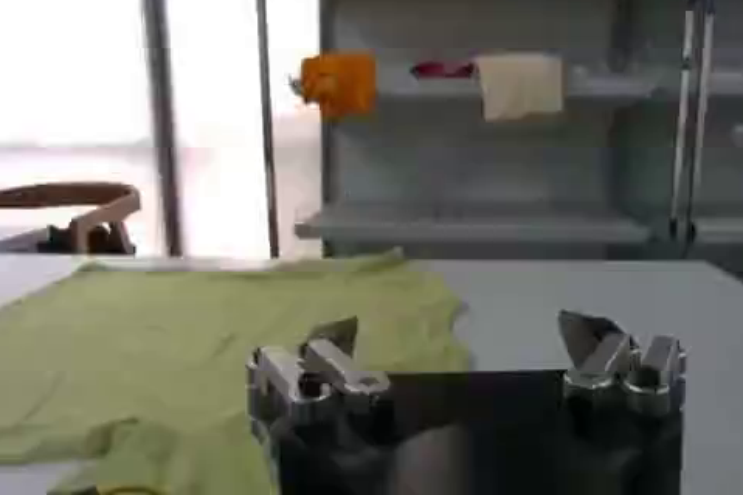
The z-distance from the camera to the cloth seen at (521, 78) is 123 cm.
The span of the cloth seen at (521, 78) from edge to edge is 19 cm.
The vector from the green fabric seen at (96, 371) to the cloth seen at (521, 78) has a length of 104 cm.
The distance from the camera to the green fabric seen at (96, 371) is 43 cm.
